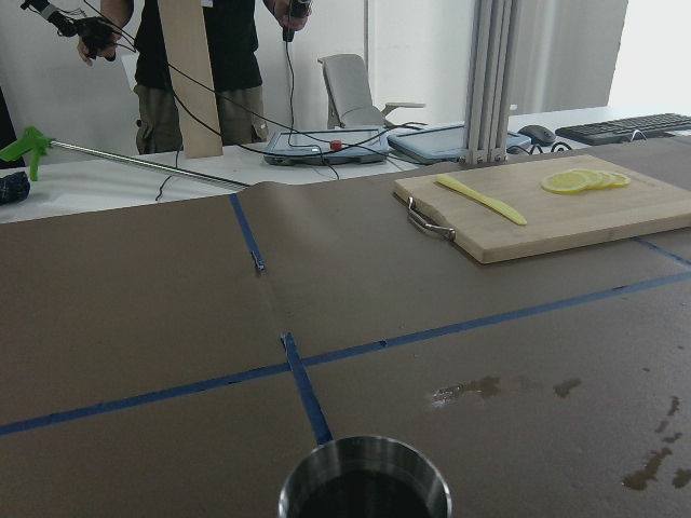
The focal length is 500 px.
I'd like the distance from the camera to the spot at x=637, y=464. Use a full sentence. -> The spot at x=637, y=464 lies at roughly 288mm from the camera.
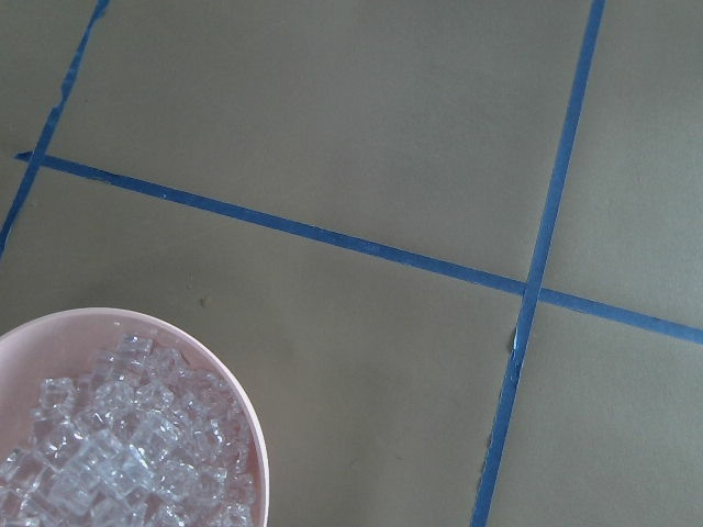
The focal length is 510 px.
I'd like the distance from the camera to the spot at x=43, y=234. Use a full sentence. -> The spot at x=43, y=234 lies at roughly 399mm from the camera.
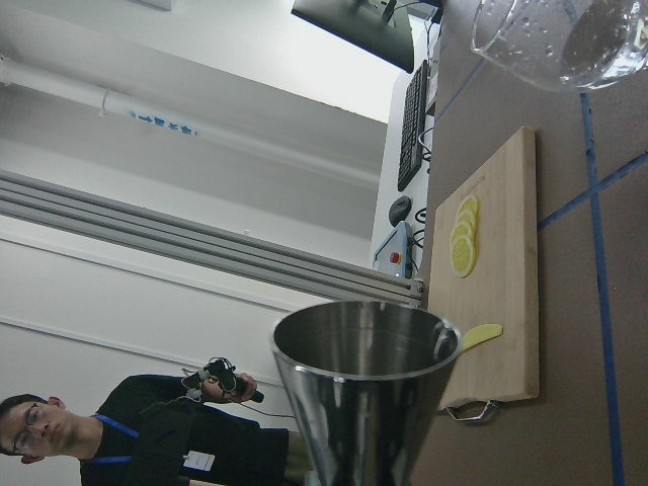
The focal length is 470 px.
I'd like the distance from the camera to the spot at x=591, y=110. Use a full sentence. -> The spot at x=591, y=110 lies at roughly 494mm from the camera.
